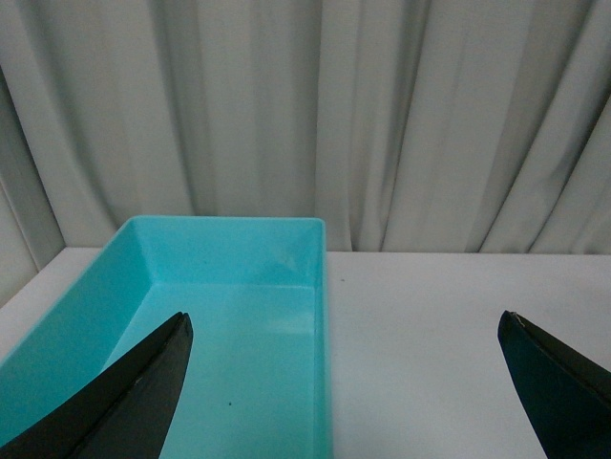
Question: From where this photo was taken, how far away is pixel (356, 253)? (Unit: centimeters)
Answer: 58.8

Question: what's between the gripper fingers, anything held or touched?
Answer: nothing held, as far as I can see

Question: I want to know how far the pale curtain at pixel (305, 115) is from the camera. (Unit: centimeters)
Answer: 46.2

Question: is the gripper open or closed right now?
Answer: The gripper is open, with its two dark fingers spread wide apart.

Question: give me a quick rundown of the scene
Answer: A teal, open-topped bin sits on the left side of a plain white surface, and it looks empty. The right side of the surface is clear. Pale grey curtains hang behind it, and two black gripper fingers show at the lower edges of the view.

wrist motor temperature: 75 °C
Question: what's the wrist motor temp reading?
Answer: The wrist motor temperature reads 75 °C.

